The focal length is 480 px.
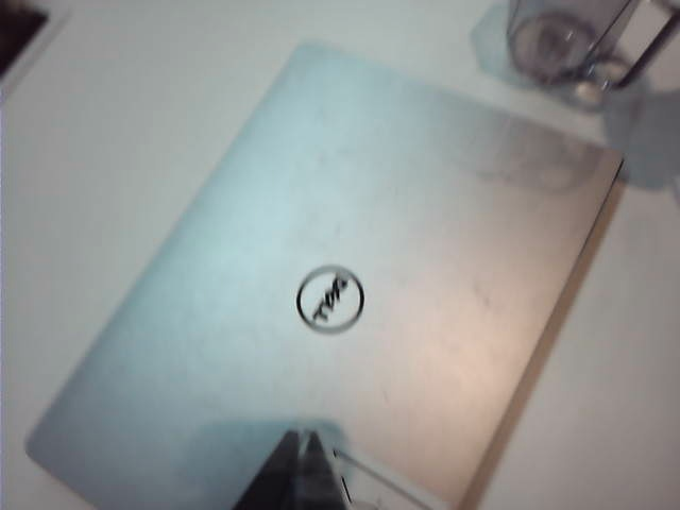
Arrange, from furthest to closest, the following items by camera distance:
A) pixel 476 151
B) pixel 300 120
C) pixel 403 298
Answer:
1. pixel 300 120
2. pixel 476 151
3. pixel 403 298

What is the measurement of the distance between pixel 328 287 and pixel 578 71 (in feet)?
0.748

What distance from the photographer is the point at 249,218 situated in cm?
30.3

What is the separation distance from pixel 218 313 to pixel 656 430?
25.2 centimetres

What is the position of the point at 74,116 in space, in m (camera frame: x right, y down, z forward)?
(-0.209, -0.107, 0.369)

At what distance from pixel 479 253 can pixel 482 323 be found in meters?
0.041

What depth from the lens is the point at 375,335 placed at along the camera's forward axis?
0.273 m

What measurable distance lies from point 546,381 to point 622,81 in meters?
0.199

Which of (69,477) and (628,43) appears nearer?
(69,477)

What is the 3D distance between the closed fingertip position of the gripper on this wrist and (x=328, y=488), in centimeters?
1.3

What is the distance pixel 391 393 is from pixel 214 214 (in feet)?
0.510

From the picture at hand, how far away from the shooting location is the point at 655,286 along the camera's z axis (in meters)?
0.284

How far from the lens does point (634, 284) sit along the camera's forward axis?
11.26 inches

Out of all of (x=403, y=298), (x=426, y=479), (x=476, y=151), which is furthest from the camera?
(x=476, y=151)

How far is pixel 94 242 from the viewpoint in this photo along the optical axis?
33.3cm

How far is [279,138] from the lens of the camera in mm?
319

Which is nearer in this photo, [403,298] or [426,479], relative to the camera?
[426,479]

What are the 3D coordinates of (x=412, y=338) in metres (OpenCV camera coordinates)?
(0.036, 0.046, 0.271)

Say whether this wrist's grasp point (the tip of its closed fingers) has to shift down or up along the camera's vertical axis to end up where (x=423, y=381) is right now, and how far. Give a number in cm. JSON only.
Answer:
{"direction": "down", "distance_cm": 3.1}

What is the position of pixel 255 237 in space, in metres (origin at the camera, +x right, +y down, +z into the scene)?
(-0.058, -0.012, 0.299)

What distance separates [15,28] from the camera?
40.7cm

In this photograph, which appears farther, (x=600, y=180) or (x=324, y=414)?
(x=600, y=180)

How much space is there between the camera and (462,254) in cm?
28.2

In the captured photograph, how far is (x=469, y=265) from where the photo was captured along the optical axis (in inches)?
11.02

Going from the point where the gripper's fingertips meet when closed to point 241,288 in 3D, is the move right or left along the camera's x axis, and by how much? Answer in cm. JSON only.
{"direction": "left", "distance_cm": 5.5}

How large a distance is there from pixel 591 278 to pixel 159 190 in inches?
11.35

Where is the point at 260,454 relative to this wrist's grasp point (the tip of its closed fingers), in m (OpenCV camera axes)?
(-0.038, 0.069, 0.166)
